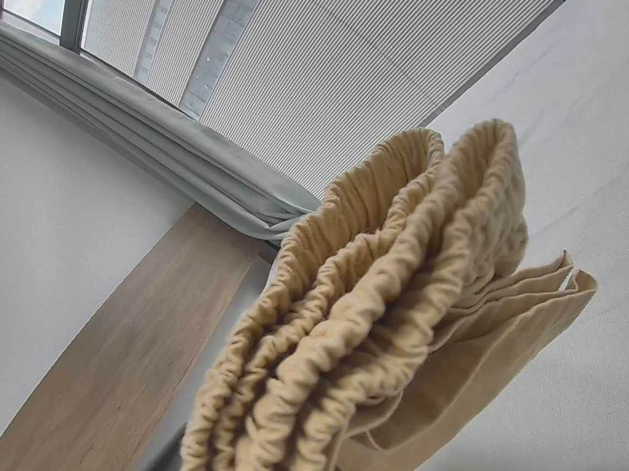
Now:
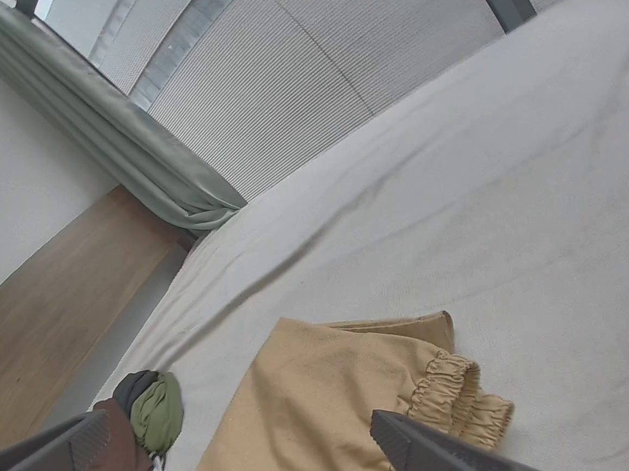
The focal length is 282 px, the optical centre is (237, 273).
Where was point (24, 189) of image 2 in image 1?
[102, 220]
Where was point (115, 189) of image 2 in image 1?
[192, 209]
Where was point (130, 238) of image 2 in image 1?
[213, 256]
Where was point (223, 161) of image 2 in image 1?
[296, 167]
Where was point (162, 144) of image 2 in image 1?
[233, 158]
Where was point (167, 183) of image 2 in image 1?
[243, 196]
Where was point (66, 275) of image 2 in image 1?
[156, 299]
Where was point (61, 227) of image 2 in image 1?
[145, 253]
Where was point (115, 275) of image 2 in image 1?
[203, 294]
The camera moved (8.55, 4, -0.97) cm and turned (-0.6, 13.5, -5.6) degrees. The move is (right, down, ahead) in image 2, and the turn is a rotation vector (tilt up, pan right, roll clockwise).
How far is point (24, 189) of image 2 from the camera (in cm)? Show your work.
Match in image 1: (102, 220)
Lens distortion: too large to triangulate
Estimated depth: about 96.9 cm
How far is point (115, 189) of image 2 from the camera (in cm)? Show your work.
Match in image 1: (192, 209)
Lens distortion: too large to triangulate
Estimated depth: about 123.7 cm
